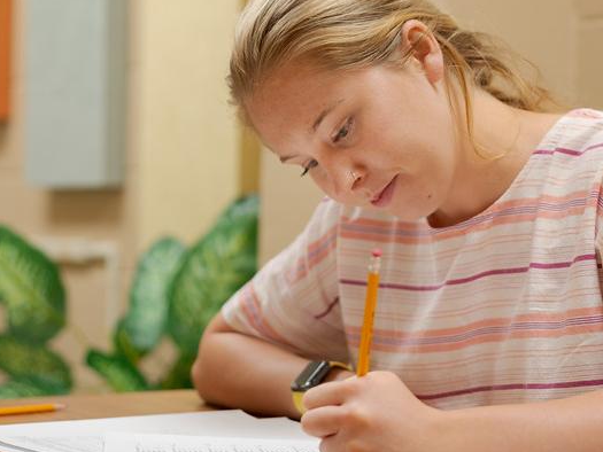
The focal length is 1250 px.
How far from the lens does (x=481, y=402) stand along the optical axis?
4.85 ft

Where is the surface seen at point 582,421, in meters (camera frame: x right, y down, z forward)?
(0.23, 0.16, 1.03)

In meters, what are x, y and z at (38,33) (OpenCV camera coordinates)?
(-0.70, -0.52, 3.36)

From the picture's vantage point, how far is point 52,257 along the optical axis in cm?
348

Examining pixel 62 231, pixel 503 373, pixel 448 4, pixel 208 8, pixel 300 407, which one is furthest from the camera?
pixel 62 231

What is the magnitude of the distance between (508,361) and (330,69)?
15.6 inches

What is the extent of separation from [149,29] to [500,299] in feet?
5.90

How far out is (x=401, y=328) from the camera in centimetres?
157

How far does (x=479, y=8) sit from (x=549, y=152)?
823 millimetres

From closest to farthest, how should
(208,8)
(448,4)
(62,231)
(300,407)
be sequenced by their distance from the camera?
(300,407) < (448,4) < (208,8) < (62,231)

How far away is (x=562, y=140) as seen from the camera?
143 cm

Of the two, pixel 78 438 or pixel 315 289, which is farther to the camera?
pixel 315 289

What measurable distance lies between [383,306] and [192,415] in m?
0.28

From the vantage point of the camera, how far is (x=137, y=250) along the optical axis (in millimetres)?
3249

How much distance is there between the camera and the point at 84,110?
328 cm

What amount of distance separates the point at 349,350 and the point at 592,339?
422 mm

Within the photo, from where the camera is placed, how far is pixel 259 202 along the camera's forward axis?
269 cm

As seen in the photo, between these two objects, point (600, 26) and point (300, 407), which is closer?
point (300, 407)

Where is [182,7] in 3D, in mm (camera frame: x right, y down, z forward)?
(-284, -520, 2976)

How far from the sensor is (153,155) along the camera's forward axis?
3.04 m

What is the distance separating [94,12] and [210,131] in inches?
22.5

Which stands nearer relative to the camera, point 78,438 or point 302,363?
point 78,438

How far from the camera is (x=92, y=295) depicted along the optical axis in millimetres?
3385
